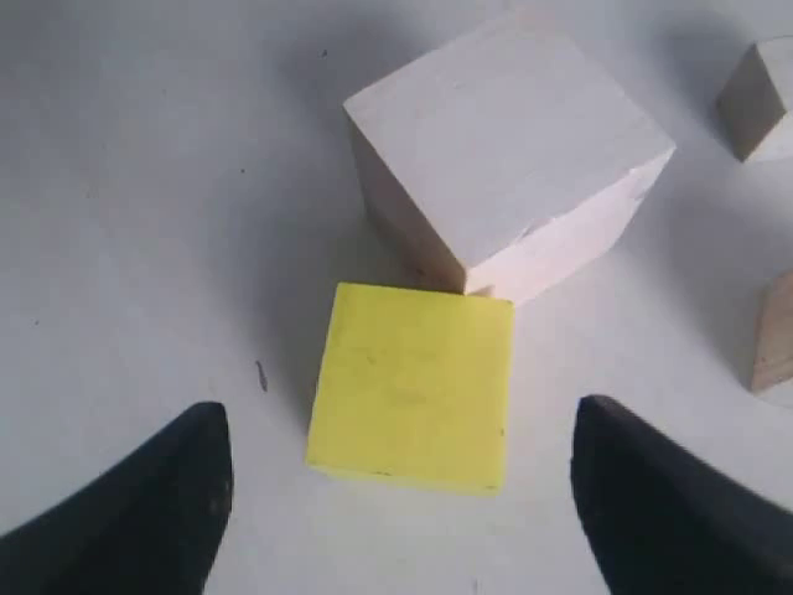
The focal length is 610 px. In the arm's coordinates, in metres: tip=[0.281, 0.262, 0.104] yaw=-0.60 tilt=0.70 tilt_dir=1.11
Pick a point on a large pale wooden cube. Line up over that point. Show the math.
Large pale wooden cube: pixel (508, 161)
Spot straight below the gripper: (418, 460)
Offset right in the picture ≈ 0.029 m
Offset up in the picture ≈ 0.092 m
Picture right, in the arm's axes = (cos(yaw), sin(yaw)) = (cos(-0.60), sin(-0.60)) = (0.825, -0.565)
Picture up, in the arm's axes = (-sin(yaw), cos(yaw)) = (0.565, 0.825)
Move = offset right * picture right + offset up * picture up = 0.029 * (0.825, -0.565) + 0.092 * (0.565, 0.825) = (0.076, 0.060) m
New position = tip + move = (0.281, 0.262) + (0.076, 0.060) = (0.357, 0.322) m
Distance to move = sqrt(0.076^2 + 0.060^2) = 0.097 m
Lined up already (within 0.02 m)? 0.097 >= 0.02, so no
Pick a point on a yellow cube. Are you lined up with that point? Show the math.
Yellow cube: pixel (411, 402)
Spot straight below the gripper: (418, 460)
Offset right in the picture ≈ -0.002 m
Offset up in the picture ≈ 0.018 m
Picture right, in the arm's axes = (cos(yaw), sin(yaw)) = (cos(-0.60), sin(-0.60)) = (0.825, -0.565)
Picture up, in the arm's axes = (-sin(yaw), cos(yaw)) = (0.565, 0.825)
Move = offset right * picture right + offset up * picture up = -0.002 * (0.825, -0.565) + 0.018 * (0.565, 0.825) = (0.009, 0.016) m
New position = tip + move = (0.281, 0.262) + (0.009, 0.016) = (0.290, 0.278) m
Distance to move = sqrt(0.009^2 + 0.016^2) = 0.018 m
Lined up (within 0.02 m)? 0.018 < 0.02, so yes
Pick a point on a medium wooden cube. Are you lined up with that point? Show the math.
Medium wooden cube: pixel (756, 99)
Spot straight below the gripper: (418, 460)
Offset right in the picture ≈ 0.143 m
Offset up in the picture ≈ 0.154 m
Picture right, in the arm's axes = (cos(yaw), sin(yaw)) = (cos(-0.60), sin(-0.60)) = (0.825, -0.565)
Picture up, in the arm's axes = (-sin(yaw), cos(yaw)) = (0.565, 0.825)
Move = offset right * picture right + offset up * picture up = 0.143 * (0.825, -0.565) + 0.154 * (0.565, 0.825) = (0.205, 0.046) m
New position = tip + move = (0.281, 0.262) + (0.205, 0.046) = (0.486, 0.308) m
Distance to move = sqrt(0.205^2 + 0.046^2) = 0.210 m
Lined up (within 0.02 m)? 0.210 >= 0.02, so no
